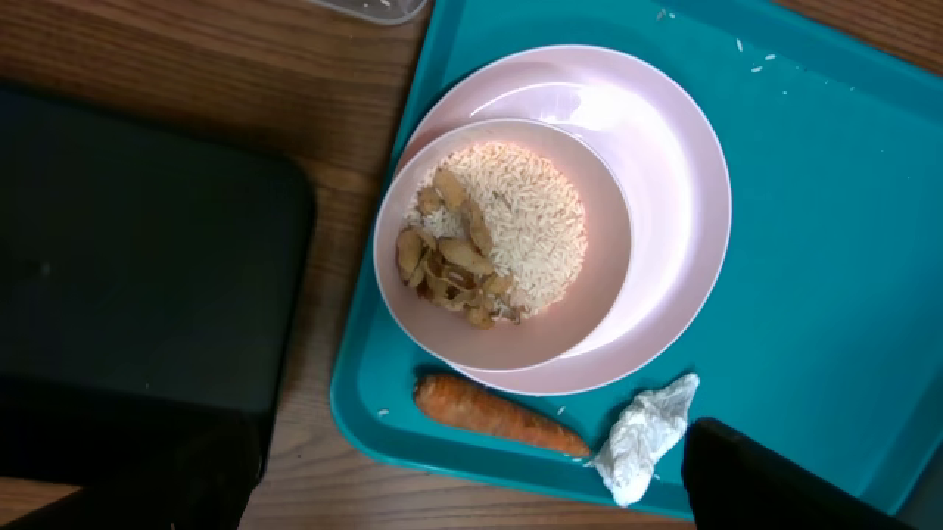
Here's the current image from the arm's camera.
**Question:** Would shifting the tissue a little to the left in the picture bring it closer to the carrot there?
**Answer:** Yes.

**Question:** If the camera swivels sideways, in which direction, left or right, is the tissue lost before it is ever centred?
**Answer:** Left.

